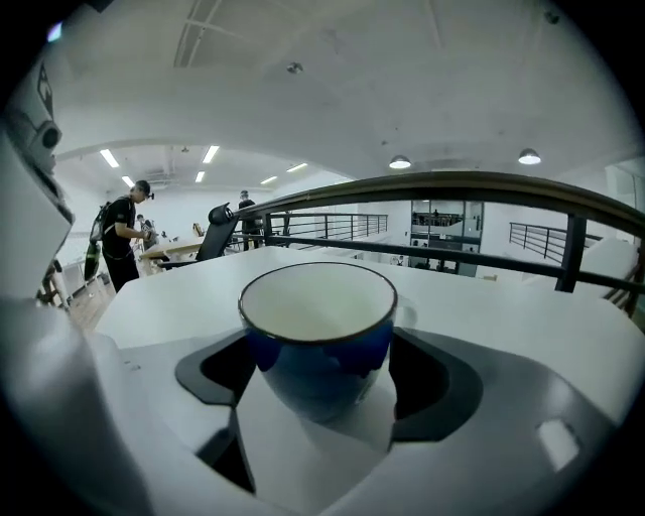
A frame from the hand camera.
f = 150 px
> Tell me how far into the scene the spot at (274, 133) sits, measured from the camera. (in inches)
85.3 inches.
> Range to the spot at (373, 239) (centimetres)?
565.8 centimetres.
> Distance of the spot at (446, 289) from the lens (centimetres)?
22.7 centimetres.
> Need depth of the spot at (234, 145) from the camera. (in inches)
74.5 inches.
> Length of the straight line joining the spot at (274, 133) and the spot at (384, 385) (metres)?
3.177 metres.
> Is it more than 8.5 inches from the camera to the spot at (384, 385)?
No.
